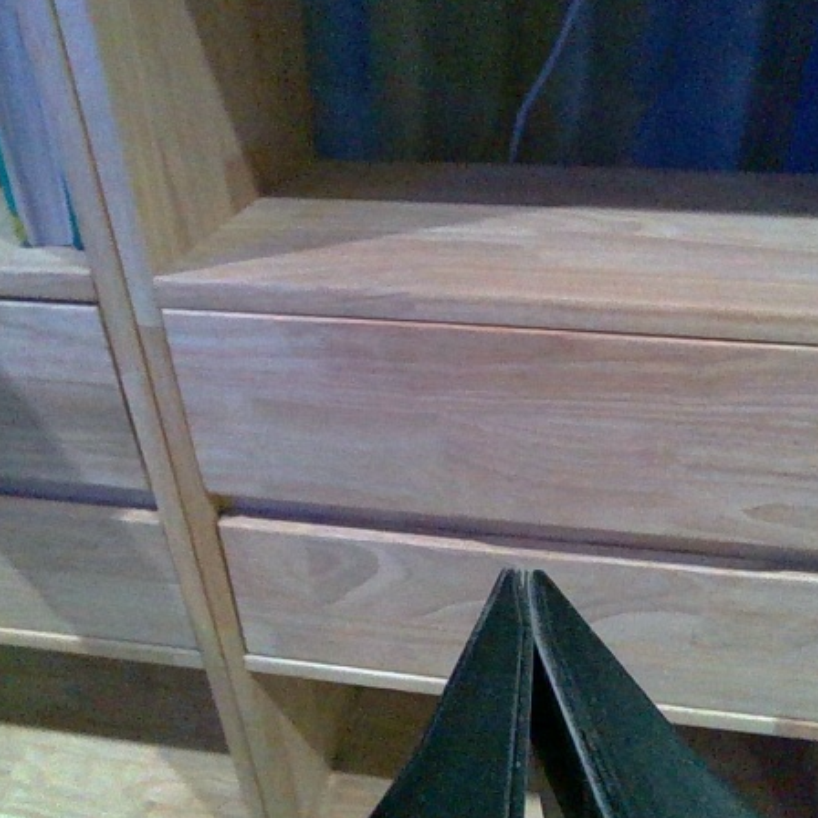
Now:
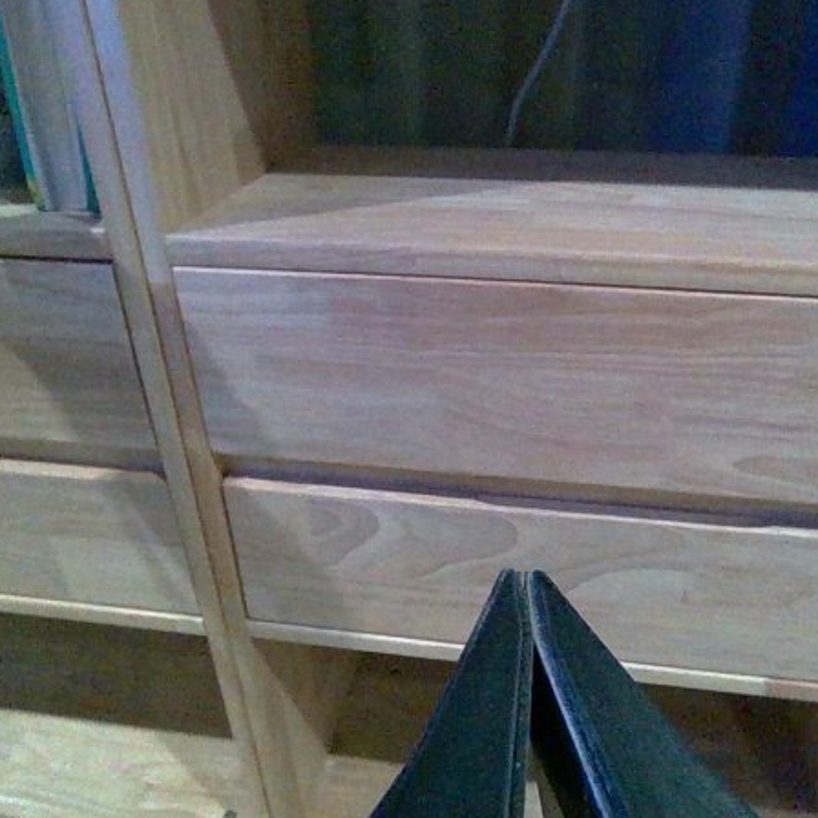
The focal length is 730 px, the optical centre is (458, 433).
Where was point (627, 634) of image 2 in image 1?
[633, 674]
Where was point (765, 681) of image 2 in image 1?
[776, 721]
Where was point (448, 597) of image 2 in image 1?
[450, 636]
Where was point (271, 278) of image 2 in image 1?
[263, 322]
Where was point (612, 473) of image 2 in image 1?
[619, 519]
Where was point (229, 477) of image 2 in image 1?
[224, 517]
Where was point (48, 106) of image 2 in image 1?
[28, 142]
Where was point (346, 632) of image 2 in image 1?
[346, 668]
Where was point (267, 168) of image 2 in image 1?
[261, 192]
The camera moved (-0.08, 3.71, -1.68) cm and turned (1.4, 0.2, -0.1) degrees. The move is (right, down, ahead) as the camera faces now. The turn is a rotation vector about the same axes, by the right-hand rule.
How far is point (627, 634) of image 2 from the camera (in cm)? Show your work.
Same point in image 1: (633, 674)
Lens distortion: small
With the camera's turn undone = (633, 674) rotated by (-1.4, -0.2, 0.1) degrees = (631, 694)
Disparity in y = 694 - 634 = 60 px
Pixels from centre = 694 - 433 = 261 px
Depth = (focal length * move down - pixels from centre * move ahead) / disparity = (730 * 3.71 - 261 * (-1.68)) / 60 = (2708.3 - (-438.48)) / 60 = 3146.78 / 60 = 52.4 cm
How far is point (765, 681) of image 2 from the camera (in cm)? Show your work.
Same point in image 1: (776, 721)
Lens distortion: small
With the camera's turn undone = (776, 721) rotated by (-1.4, -0.2, 0.1) degrees = (776, 742)
Disparity in y = 742 - 681 = 61 px
Pixels from centre = 742 - 433 = 309 px
Depth = (focal length * move down - pixels from centre * move ahead) / disparity = (730 * 3.71 - 309 * (-1.68)) / 61 = (2708.3 - (-519.12)) / 61 = 3227.42 / 61 = 52.9 cm
